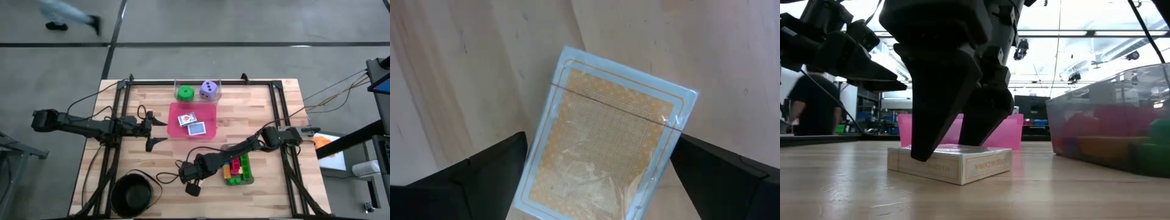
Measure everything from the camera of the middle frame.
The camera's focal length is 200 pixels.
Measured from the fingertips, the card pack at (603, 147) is 2 centimeters away.
